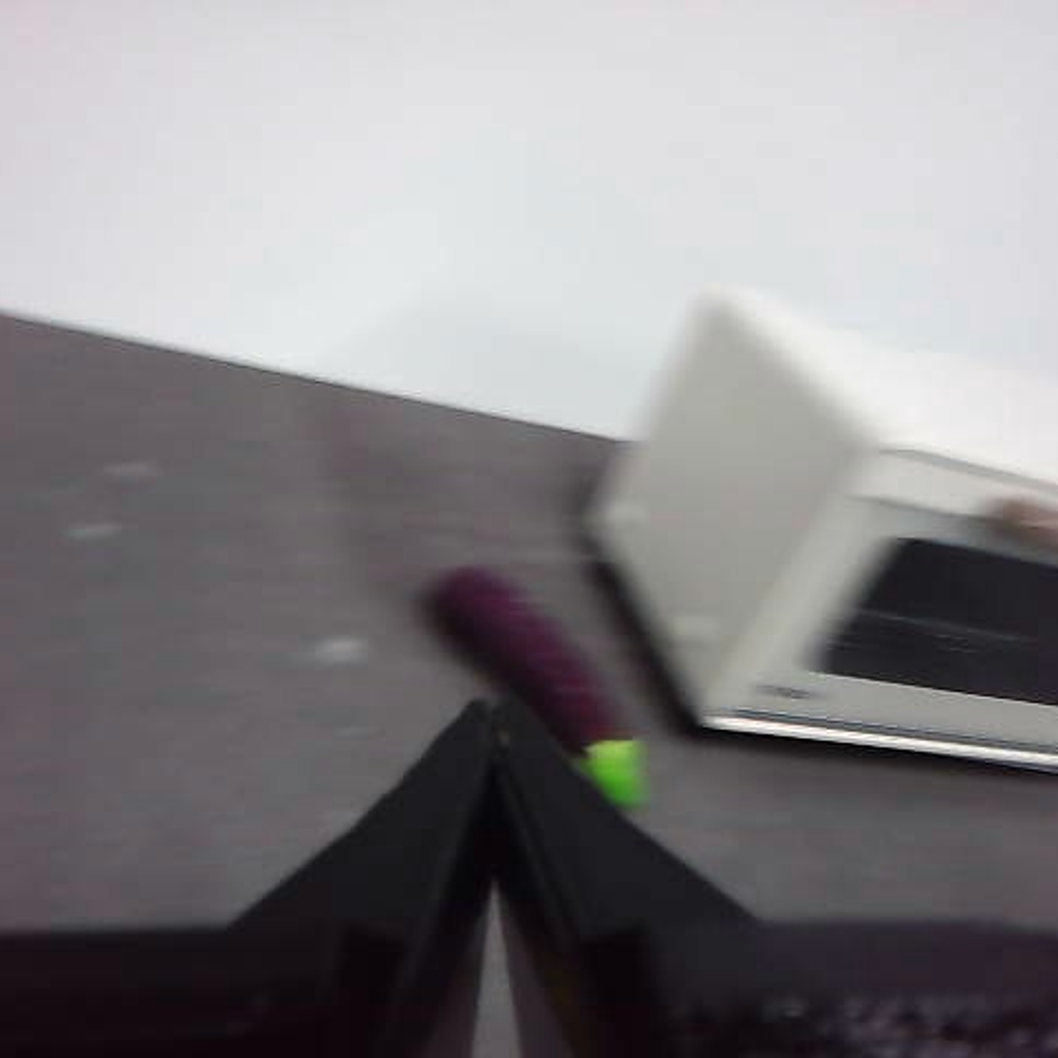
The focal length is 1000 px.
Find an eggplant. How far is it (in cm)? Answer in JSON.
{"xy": [532, 660], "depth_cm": 51.0}
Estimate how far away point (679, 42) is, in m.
0.727
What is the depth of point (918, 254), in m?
0.887
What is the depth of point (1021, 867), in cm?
55.4
